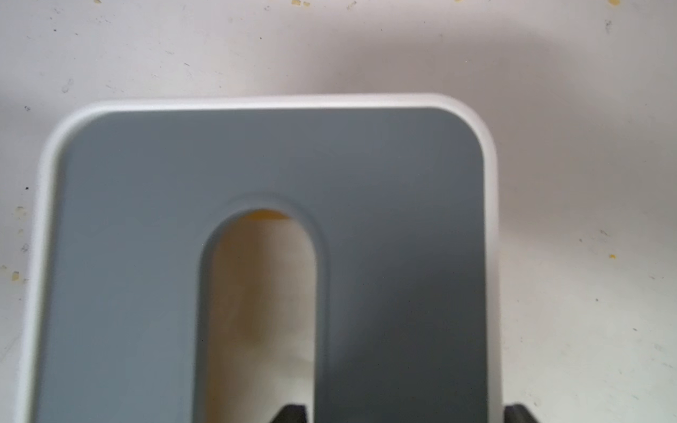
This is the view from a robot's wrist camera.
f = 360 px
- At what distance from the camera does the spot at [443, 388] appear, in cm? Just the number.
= 8.4
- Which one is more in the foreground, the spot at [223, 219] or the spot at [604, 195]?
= spot at [223, 219]
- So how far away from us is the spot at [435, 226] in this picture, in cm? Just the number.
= 8.9
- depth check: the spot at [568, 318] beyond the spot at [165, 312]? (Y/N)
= Y.
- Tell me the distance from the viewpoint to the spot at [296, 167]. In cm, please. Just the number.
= 9.8
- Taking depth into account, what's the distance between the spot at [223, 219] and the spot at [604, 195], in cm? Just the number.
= 18.6
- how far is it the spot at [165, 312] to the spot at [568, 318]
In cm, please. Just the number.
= 18.1
